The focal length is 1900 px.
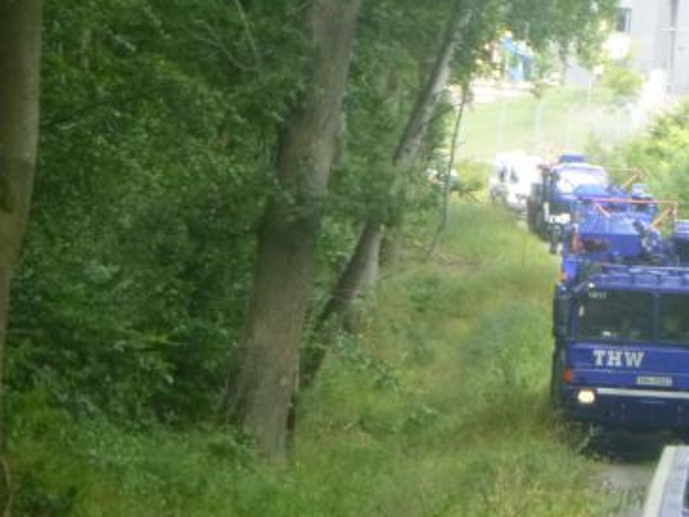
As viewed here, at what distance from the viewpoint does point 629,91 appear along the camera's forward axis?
253 ft

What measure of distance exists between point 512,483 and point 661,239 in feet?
35.7

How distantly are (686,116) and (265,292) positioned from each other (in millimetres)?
42287

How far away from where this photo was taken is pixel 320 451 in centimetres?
2086

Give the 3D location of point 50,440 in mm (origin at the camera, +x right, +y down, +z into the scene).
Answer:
(-2260, 1396, 14802)

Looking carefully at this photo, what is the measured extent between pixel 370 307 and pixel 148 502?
17.9 metres

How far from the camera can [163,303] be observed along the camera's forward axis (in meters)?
20.1

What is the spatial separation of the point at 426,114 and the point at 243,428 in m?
12.8

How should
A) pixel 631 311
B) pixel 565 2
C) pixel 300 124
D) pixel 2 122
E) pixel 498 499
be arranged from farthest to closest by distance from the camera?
pixel 565 2, pixel 631 311, pixel 300 124, pixel 498 499, pixel 2 122

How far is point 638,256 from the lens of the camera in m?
25.1

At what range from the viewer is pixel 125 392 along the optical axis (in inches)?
689

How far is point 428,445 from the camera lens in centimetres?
2251

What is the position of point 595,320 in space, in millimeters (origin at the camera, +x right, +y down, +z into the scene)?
(3008, 751, 22668)

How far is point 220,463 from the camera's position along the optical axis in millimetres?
17501

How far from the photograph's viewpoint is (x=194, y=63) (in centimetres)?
1771

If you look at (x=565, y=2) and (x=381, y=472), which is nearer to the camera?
(x=381, y=472)

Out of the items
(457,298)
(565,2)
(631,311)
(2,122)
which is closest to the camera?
(2,122)

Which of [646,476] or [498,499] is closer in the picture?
[498,499]

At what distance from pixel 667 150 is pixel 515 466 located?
41.5 metres

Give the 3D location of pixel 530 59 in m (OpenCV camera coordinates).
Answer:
(3.90, -4.16, 39.48)

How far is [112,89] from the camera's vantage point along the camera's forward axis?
15.2 m

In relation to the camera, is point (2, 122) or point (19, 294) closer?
point (2, 122)

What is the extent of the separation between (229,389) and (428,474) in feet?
9.48
